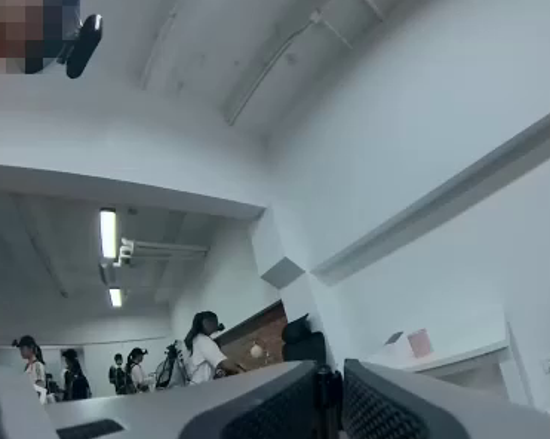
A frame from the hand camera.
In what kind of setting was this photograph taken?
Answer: An indoor room with several people.
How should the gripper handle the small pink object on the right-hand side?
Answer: It should grasp the object gently by its sides and lift it straight up before moving it away.
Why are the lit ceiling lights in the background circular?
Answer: They are long and rectangular, not circular.
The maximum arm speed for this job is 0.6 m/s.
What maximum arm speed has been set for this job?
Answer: The maximum arm speed has been set to 0.6 m/s.
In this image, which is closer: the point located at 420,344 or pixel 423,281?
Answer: the point located at 420,344
